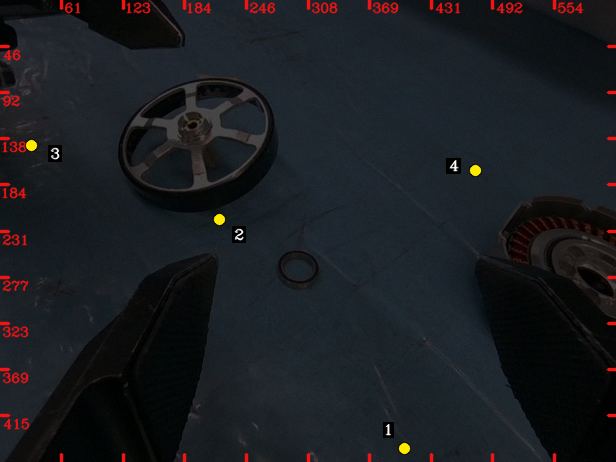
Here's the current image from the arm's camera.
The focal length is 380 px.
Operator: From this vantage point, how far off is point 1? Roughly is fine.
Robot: 14 cm
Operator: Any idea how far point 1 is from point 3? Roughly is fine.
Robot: 25 cm
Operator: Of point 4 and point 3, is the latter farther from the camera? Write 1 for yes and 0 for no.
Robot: 0
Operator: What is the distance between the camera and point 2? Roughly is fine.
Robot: 20 cm
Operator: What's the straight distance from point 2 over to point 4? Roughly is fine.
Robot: 17 cm
